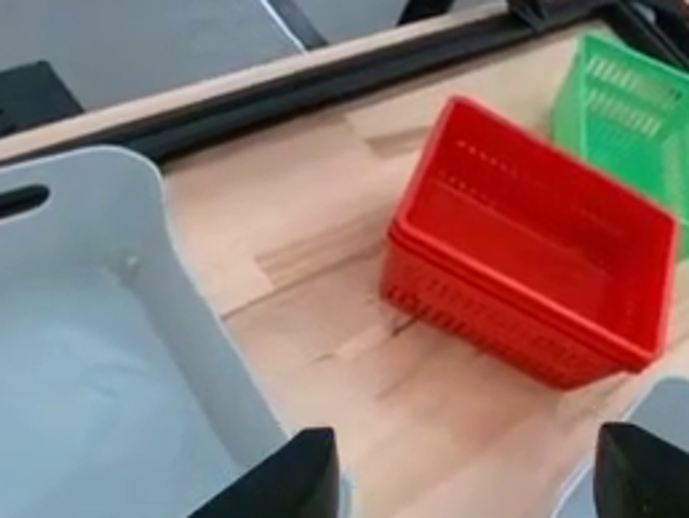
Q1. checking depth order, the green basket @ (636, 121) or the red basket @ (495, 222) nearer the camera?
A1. The red basket is closest.

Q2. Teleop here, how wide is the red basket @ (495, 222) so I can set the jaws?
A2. I'd put it at 16.6 cm.

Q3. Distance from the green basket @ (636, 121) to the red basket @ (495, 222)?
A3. Close to 17.9 cm.

